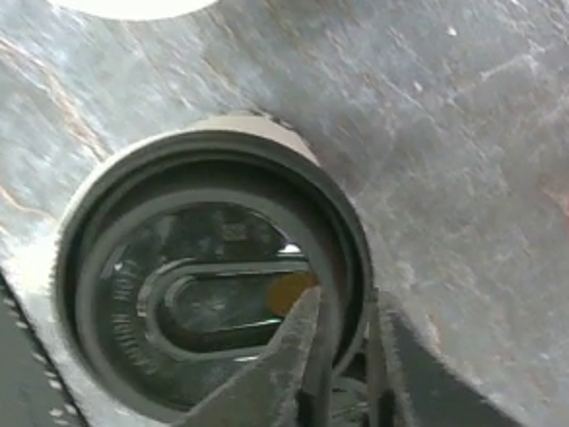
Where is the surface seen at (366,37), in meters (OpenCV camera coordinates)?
(0.033, -0.072, 0.307)

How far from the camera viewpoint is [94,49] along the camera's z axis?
1.029ft

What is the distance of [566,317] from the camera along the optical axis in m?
0.342

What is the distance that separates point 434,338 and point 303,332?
0.087ft

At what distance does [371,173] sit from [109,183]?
143 millimetres

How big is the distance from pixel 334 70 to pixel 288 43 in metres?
0.022

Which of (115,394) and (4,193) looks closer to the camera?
(115,394)

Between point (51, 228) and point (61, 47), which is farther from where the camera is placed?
point (51, 228)

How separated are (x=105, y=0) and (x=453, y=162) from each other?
0.567 ft

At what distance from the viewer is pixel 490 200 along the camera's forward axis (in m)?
0.326

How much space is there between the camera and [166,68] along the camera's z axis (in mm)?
314

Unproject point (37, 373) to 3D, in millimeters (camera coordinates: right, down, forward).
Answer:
(-112, 73, 360)

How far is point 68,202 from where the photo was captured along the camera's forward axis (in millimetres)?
335

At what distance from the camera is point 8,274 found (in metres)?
0.346

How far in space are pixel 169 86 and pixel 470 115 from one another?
0.126 m

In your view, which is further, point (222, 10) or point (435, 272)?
point (435, 272)

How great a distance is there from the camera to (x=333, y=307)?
204mm

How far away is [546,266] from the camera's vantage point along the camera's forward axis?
334 mm

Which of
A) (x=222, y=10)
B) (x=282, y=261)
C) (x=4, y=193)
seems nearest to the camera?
(x=282, y=261)

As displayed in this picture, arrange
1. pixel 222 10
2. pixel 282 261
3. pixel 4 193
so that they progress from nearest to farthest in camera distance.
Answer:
1. pixel 282 261
2. pixel 222 10
3. pixel 4 193

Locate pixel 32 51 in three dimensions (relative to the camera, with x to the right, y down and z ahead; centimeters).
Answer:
(-10.1, -6.5, 31.5)

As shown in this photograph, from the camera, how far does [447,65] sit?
0.309 m

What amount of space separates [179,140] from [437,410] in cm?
13.4
